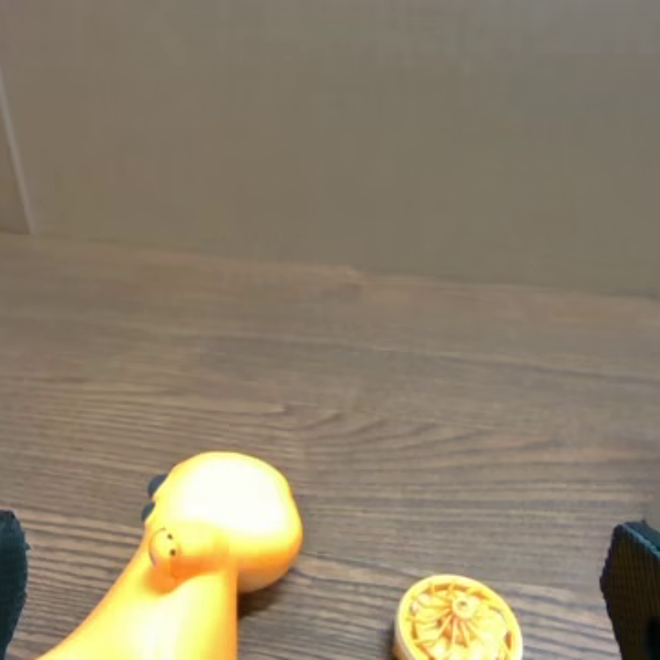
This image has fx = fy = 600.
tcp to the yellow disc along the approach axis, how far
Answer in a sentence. The forward offset of the yellow disc from the gripper's fingertips along the gripper's pointing direction is 3.9 in.
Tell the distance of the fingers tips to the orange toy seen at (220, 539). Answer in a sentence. The orange toy seen at (220, 539) sits 5.8 in from the gripper's fingertips.
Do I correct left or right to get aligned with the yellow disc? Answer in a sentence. The side of the gripper that the yellow disc is on is the right.
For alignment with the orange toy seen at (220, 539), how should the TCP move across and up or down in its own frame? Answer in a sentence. The gripper should go 1.5 in to the left and 4.0 in down.
